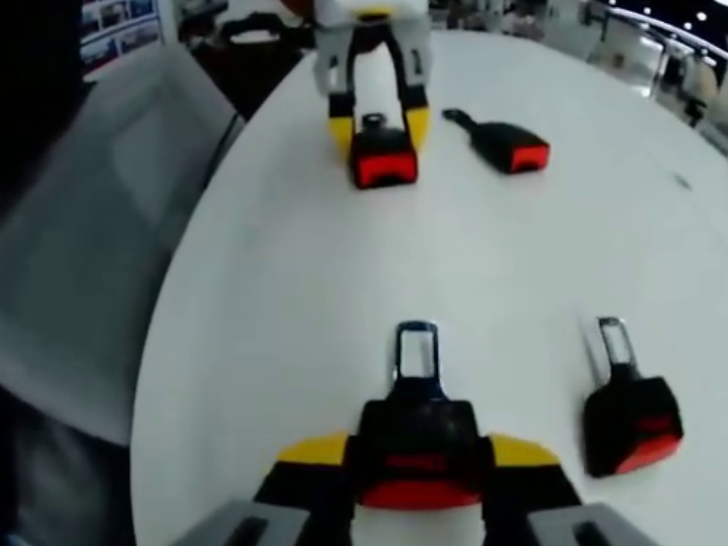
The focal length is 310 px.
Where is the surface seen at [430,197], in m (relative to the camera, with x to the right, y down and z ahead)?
(0.050, -0.059, 0.228)

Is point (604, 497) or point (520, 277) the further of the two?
point (520, 277)

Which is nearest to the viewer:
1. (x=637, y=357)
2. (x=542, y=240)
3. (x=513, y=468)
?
(x=513, y=468)

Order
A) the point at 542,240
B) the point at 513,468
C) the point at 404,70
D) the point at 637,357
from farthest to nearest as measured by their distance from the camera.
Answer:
the point at 404,70 → the point at 542,240 → the point at 637,357 → the point at 513,468

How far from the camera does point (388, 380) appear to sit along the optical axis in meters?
0.142

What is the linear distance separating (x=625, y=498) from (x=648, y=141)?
558 millimetres

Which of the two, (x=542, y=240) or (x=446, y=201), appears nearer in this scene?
(x=542, y=240)

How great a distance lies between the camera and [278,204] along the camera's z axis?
0.810 ft

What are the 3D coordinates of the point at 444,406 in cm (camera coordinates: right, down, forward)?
(3.2, 5.4, 11.3)

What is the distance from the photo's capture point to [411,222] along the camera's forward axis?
0.212 metres

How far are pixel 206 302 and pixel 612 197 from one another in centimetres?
35.7

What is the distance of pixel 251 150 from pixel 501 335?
33.2cm

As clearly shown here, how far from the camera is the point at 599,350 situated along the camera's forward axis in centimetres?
13.3

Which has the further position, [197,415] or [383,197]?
[383,197]

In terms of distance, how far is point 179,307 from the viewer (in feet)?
0.626

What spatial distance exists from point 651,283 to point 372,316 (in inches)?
8.20

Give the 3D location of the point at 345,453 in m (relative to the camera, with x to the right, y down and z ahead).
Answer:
(-0.008, 0.058, 0.087)

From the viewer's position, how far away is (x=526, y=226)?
0.199 metres

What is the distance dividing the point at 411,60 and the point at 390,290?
0.188 meters

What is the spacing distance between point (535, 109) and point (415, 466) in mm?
473

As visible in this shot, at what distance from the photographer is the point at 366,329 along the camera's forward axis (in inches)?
6.39

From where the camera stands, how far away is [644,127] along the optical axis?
0.368m

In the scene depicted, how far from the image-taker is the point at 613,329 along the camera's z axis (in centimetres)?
13.8
